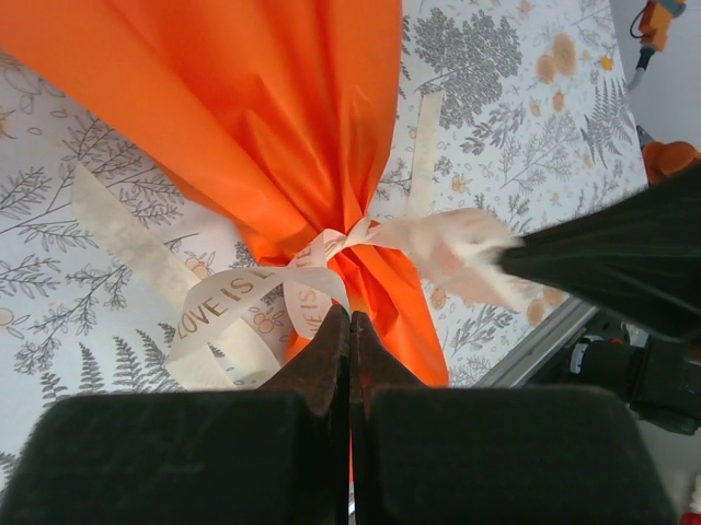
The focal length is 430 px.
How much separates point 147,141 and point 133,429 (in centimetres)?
18.7

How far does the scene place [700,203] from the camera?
0.461 ft

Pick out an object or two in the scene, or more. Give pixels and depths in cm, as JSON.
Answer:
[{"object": "printed ribbon", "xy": [236, 292], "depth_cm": 15.7}]

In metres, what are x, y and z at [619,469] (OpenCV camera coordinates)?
(0.019, 0.014, 0.030)

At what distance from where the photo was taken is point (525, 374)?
45.5 cm

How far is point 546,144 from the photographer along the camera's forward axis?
467mm

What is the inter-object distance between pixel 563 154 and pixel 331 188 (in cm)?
33.8

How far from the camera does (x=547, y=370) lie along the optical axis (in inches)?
18.61

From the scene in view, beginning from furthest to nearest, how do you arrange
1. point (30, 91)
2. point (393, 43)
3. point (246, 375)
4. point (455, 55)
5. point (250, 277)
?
point (455, 55), point (246, 375), point (393, 43), point (30, 91), point (250, 277)

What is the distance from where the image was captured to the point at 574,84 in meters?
0.49

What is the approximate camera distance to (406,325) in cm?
28.5

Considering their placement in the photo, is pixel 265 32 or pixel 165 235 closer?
pixel 265 32

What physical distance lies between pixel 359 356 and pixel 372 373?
0.038ft

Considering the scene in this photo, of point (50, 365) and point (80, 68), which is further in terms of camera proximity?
point (50, 365)

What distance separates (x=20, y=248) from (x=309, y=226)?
0.16m

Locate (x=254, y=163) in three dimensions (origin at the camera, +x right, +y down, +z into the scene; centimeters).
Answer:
(-5.1, -5.6, 23.9)

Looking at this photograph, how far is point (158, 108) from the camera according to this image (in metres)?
0.20

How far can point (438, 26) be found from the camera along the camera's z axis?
383 millimetres
